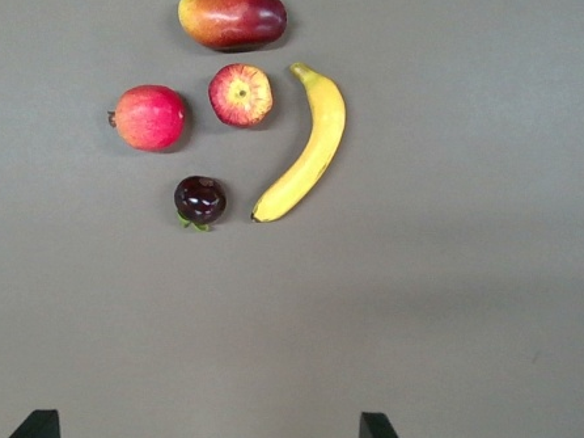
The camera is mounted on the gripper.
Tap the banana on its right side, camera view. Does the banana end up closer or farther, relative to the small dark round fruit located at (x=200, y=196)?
Closer.
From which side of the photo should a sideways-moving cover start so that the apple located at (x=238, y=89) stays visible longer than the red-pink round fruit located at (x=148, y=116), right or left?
Left.
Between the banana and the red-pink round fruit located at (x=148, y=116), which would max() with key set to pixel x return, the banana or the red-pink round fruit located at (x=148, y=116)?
The banana.
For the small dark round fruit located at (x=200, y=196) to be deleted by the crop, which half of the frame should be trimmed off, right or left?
Left.
